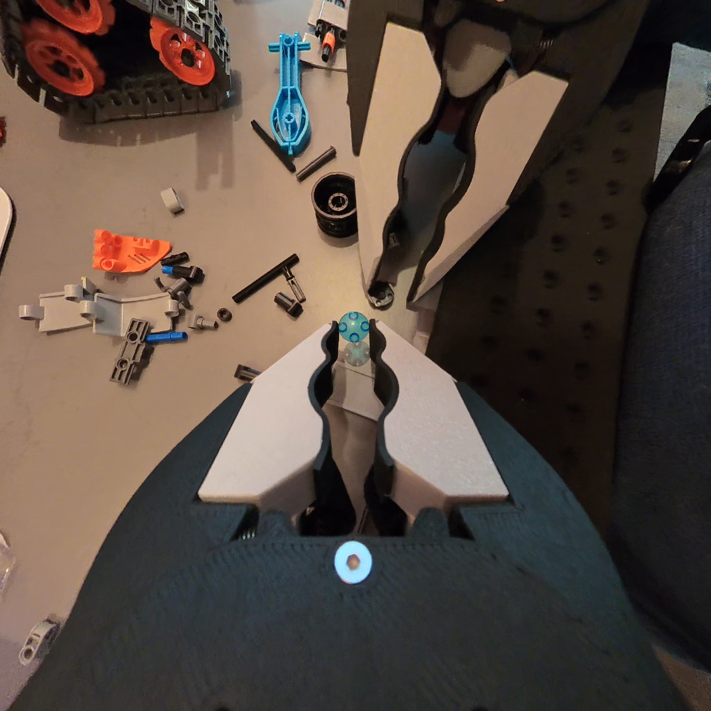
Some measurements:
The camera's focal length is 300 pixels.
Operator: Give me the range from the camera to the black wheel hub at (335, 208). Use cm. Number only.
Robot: 17.6
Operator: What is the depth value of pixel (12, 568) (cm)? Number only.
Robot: 15.9
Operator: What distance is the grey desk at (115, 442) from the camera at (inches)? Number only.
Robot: 6.7
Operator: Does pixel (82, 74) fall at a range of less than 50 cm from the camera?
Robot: yes
